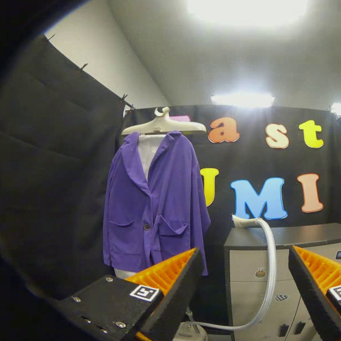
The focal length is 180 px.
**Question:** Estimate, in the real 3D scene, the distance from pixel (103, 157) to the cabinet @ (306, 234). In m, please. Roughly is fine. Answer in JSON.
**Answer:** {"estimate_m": 1.4}

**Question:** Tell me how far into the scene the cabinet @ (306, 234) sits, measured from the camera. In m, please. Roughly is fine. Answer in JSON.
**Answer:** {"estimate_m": 0.5}

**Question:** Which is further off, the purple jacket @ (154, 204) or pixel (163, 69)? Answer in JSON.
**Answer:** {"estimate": "pixel (163, 69)"}

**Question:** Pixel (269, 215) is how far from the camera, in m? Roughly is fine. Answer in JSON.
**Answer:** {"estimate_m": 1.0}

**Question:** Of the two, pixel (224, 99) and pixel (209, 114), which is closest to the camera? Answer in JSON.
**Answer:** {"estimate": "pixel (209, 114)"}

